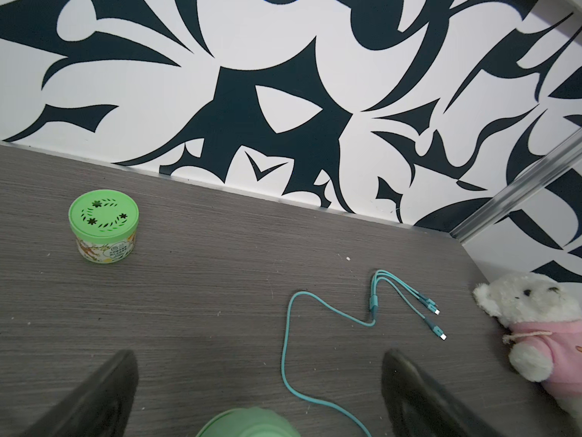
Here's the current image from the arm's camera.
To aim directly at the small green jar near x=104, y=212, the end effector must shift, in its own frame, down.
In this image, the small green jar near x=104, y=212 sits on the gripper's left.
